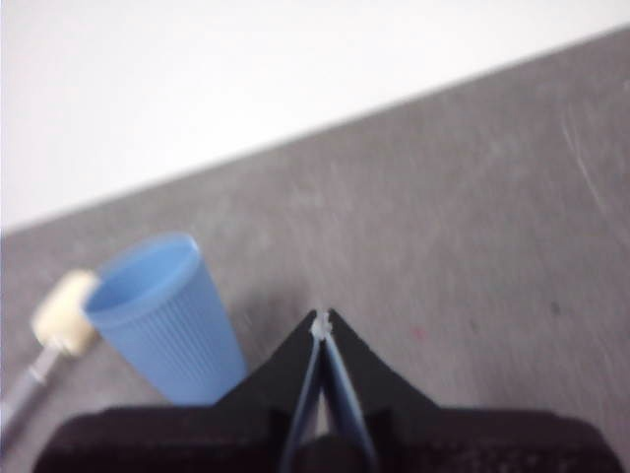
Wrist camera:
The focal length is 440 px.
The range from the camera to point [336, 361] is 91 millimeters.
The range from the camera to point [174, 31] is 691 millimeters.
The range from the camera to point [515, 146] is 485 millimeters.
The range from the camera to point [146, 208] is 746 millimeters.
